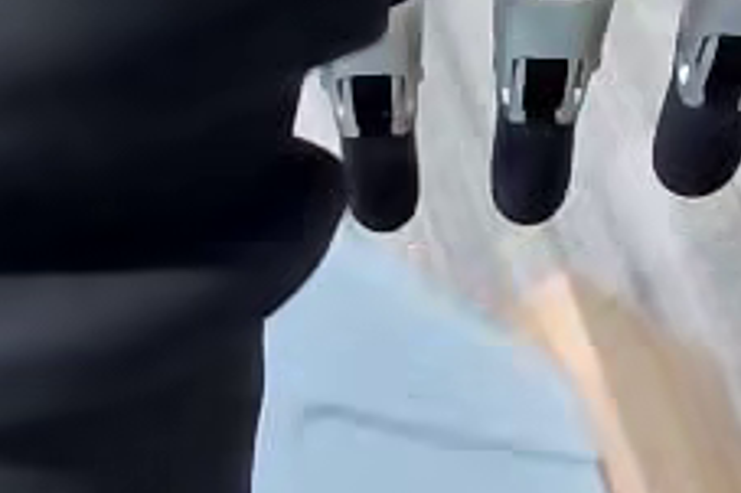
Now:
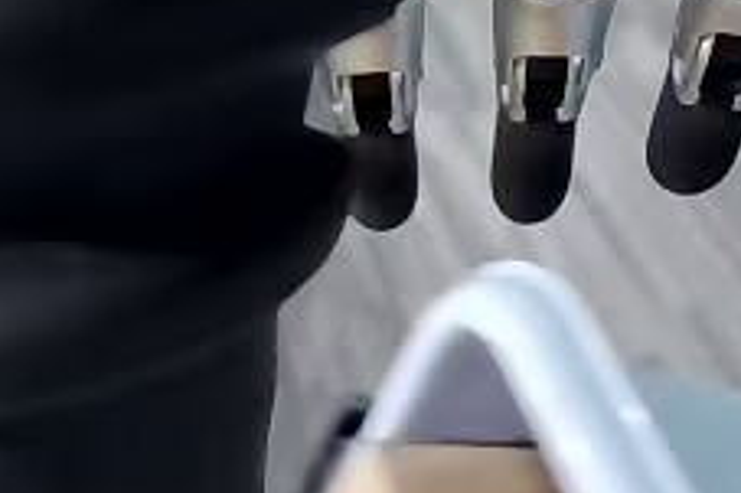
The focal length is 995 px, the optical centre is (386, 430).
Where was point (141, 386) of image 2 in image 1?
on the gripper
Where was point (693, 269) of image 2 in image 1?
hidden
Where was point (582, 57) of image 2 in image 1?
on the gripper
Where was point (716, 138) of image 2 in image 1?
on the gripper
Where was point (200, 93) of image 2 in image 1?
on the gripper
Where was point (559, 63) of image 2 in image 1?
on the gripper
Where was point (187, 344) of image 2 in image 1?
on the gripper
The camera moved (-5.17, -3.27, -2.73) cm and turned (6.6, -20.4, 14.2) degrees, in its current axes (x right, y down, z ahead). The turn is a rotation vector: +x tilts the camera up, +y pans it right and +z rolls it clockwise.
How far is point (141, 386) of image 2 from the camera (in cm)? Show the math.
Same point in image 1: it moves with the camera, so can't triangulate
Depth: about 5.7 cm
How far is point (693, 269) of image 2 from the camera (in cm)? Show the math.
Same point in image 1: hidden, so can't triangulate
Depth: about 88.8 cm
